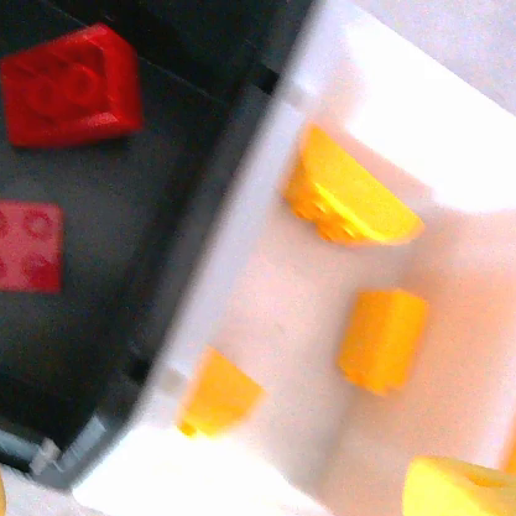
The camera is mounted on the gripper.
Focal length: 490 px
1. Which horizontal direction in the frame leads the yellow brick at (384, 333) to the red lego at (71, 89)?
left
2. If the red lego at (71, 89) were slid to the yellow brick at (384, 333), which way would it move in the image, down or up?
down
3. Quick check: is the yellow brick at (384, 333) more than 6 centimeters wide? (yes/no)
no
